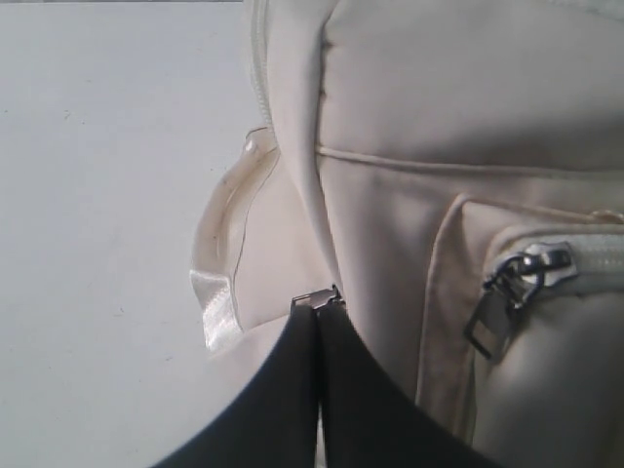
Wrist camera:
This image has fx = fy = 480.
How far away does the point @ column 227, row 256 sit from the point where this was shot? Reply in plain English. The camera is separated from the point @ column 227, row 256 by 10.7 inches.
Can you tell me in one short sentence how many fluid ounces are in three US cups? Three US cups equal 24 US fluid ounces.
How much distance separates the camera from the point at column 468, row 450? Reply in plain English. Looking through the camera, the point at column 468, row 450 is about 2.5 inches away.
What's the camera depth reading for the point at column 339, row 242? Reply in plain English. In camera coordinates, the point at column 339, row 242 has a depth of 5.2 inches.
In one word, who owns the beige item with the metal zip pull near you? Unknown
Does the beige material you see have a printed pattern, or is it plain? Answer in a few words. Plain, with no print
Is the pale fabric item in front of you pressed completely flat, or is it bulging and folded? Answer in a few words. Bulging and folded
